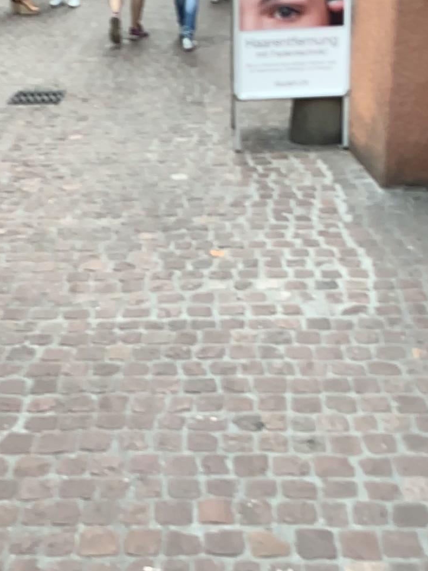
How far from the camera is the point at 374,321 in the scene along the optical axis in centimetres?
334

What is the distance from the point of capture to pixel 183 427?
2754 mm

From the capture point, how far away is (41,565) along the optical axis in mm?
2227

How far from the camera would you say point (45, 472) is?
8.37ft

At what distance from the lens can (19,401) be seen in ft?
9.43

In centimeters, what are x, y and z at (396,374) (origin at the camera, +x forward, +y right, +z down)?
(301, 57, 28)

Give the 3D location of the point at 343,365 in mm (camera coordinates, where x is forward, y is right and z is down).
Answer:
(3071, 416, 259)

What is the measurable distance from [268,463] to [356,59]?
277 centimetres

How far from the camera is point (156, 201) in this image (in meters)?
4.50

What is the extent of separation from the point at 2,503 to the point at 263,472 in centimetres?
70

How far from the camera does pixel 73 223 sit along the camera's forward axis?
4260mm

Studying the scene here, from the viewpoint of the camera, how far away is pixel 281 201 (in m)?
4.45

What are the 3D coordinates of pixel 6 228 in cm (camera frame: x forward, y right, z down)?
(422, -95, -26)

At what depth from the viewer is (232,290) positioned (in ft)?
11.7
